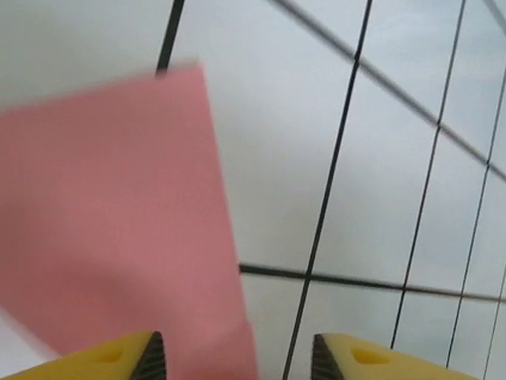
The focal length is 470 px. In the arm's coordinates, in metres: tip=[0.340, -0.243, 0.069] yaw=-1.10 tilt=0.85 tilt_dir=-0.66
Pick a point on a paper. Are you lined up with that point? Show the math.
Paper: at (91, 215)
Spot straight below the gripper: (90, 282)
Gap right in the picture ~ 0.001 m
Gap up in the picture ~ 0.020 m
Picture right, in the arm's axes = (cos(yaw), sin(yaw)) = (cos(-1.10), sin(-1.10)) = (0.454, -0.891)
Picture up, in the arm's axes = (-sin(yaw), cos(yaw)) = (0.891, 0.454)
Move = gap right * picture right + gap up * picture up = 0.001 * (0.454, -0.891) + 0.020 * (0.891, 0.454) = (0.018, 0.008) m
Target = tip + move = (0.340, -0.243) + (0.018, 0.008) = (0.358, -0.235) m
Distance to move = sqrt(0.018**2 + 0.008**2) = 0.01970 m
Lined up (within 0.02 m)? 0.01970 < 0.02, so yes
